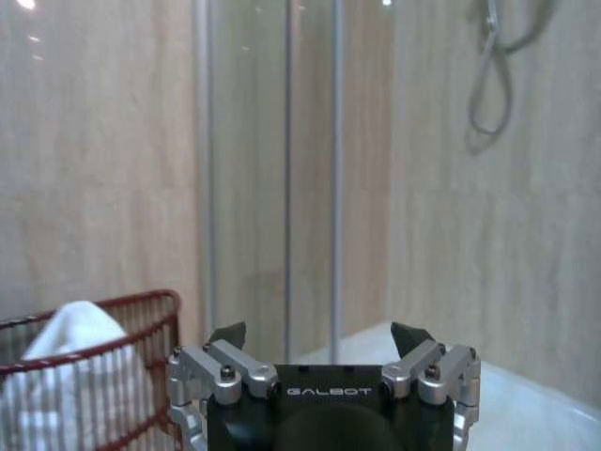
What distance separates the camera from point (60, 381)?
520 mm

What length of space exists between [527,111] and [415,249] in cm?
52.4

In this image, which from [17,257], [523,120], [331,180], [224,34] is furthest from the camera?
[523,120]

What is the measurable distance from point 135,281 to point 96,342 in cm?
19.1

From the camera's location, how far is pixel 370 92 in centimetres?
126.1

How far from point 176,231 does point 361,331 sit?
83.4 cm

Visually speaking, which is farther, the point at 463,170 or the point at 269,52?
the point at 463,170

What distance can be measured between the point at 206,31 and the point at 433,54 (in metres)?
0.882

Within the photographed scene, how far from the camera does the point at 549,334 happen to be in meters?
0.950

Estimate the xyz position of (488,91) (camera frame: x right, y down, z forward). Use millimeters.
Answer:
(642, -365, 1067)

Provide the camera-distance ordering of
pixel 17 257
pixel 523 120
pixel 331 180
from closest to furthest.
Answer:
pixel 331 180 → pixel 17 257 → pixel 523 120

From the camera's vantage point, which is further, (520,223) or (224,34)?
(520,223)

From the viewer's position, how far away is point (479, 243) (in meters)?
1.098

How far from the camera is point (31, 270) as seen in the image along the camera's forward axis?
653 millimetres

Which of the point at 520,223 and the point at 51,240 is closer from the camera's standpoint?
the point at 51,240

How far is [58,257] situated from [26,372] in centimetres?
24.4

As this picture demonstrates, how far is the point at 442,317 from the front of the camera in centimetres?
120.5

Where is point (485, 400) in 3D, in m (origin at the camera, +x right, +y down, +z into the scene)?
(0.543, 0.384, 0.916)

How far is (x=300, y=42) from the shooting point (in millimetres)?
545

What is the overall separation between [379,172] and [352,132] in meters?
0.205

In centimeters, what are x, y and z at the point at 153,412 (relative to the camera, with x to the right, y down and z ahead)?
(-32.1, 28.7, 64.0)

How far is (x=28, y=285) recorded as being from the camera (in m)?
0.653

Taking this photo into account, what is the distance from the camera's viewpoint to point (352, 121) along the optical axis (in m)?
1.206
